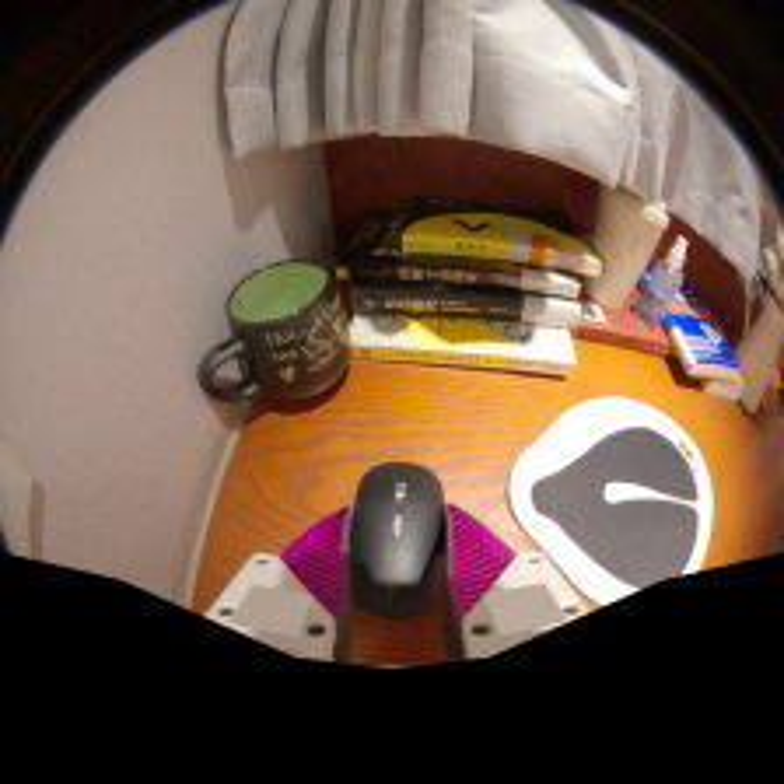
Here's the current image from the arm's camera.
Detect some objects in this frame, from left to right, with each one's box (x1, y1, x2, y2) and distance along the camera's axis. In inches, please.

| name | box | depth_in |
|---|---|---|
| dark green mug | [200, 259, 350, 402] | 7.4 |
| book | [332, 210, 581, 298] | 11.1 |
| book | [350, 315, 578, 378] | 10.3 |
| book | [350, 280, 581, 329] | 10.7 |
| book | [402, 200, 602, 276] | 10.1 |
| book | [574, 287, 676, 357] | 11.1 |

